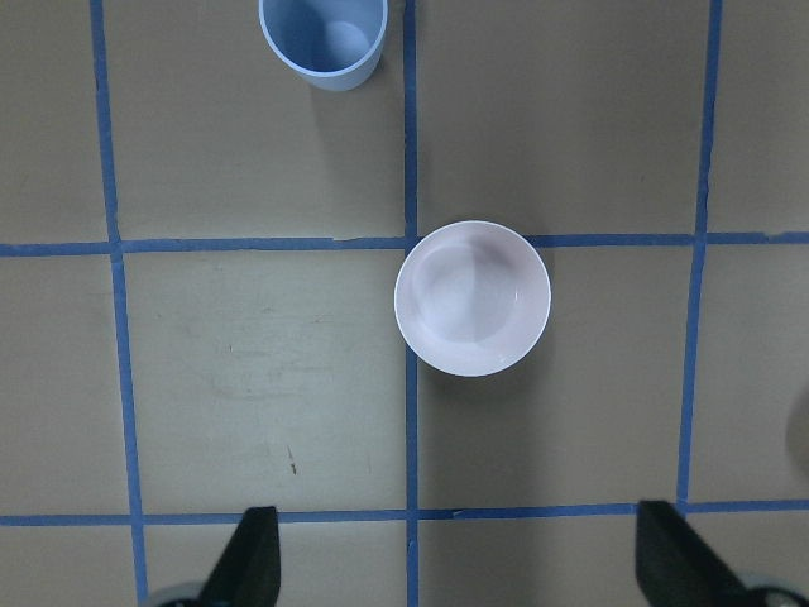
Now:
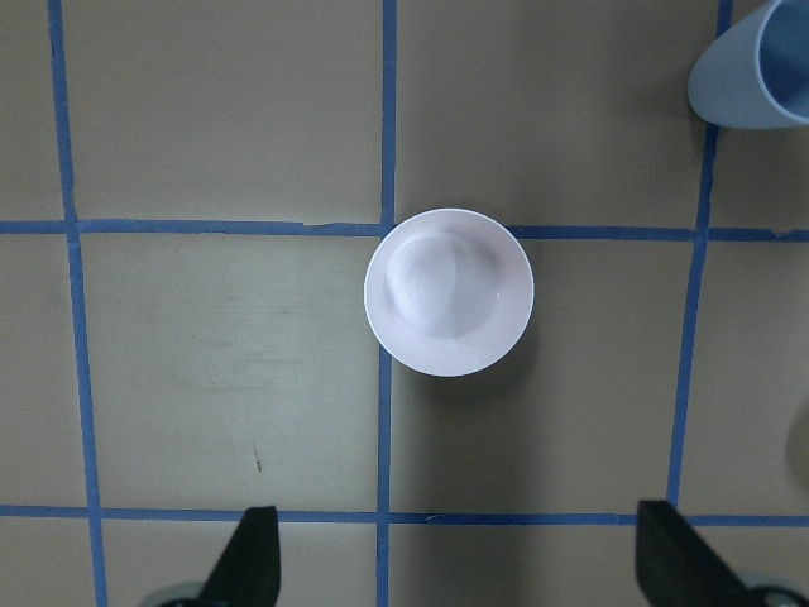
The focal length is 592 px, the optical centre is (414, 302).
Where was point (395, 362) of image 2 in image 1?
[421, 365]
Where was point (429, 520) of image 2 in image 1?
[455, 515]
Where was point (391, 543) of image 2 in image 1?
[420, 539]
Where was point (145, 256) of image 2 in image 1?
[185, 273]
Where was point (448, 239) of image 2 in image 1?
[468, 249]
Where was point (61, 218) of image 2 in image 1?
[105, 239]
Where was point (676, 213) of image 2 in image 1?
[677, 219]
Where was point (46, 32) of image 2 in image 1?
[91, 68]
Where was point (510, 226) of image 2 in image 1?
[526, 236]
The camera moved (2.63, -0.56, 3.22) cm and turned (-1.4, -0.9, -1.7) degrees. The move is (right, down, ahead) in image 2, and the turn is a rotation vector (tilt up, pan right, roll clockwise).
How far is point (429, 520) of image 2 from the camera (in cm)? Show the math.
Same point in image 1: (455, 515)
Lens distortion: small
With the camera's turn undone = (455, 515) rotated by (1.4, 0.9, 1.7) degrees = (458, 500)
Disparity in x = 458 - 429 = 29 px
Pixels from centre = 458 - 414 = 44 px
Depth = (focal length * move right - pixels from centre * move ahead) / disparity = (592 * 2.63 - 44 * 3.22) / 29 = (1556.96 - 141.68) / 29 = 1415.28 / 29 = 48.8 cm
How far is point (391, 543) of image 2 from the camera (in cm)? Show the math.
Same point in image 1: (420, 539)
Lens distortion: small
With the camera's turn undone = (420, 539) rotated by (1.4, 0.9, 1.7) degrees = (422, 523)
Disparity in x = 422 - 391 = 31 px
Pixels from centre = 422 - 414 = 8 px
Depth = (focal length * move right - pixels from centre * move ahead) / disparity = (592 * 2.63 - 8 * 3.22) / 31 = (1556.96 - 25.76) / 31 = 1531.2 / 31 = 49.4 cm
